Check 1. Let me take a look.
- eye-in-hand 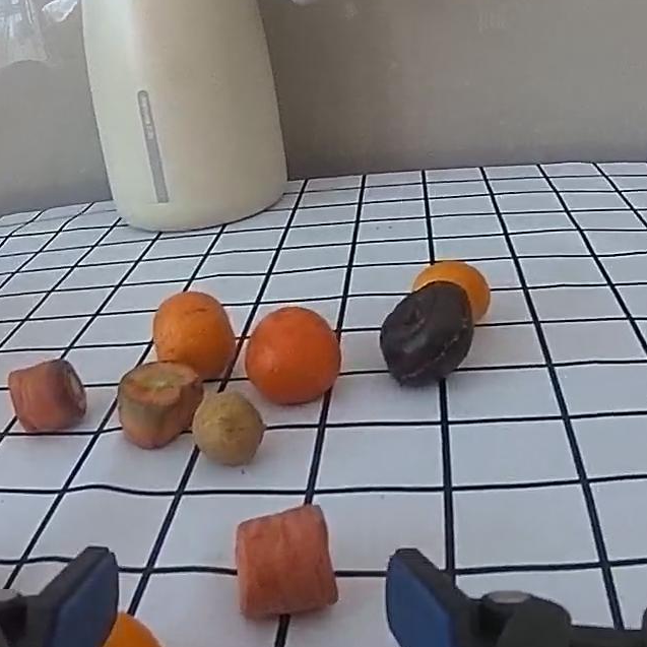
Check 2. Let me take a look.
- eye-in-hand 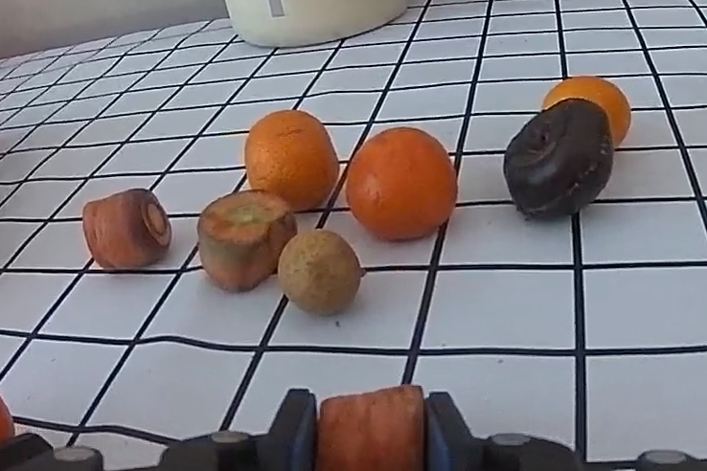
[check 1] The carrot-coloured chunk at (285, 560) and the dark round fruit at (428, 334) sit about 126 mm from each other.
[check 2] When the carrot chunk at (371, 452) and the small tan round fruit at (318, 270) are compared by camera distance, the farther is the small tan round fruit.
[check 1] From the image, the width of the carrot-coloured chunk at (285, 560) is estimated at 26 mm.
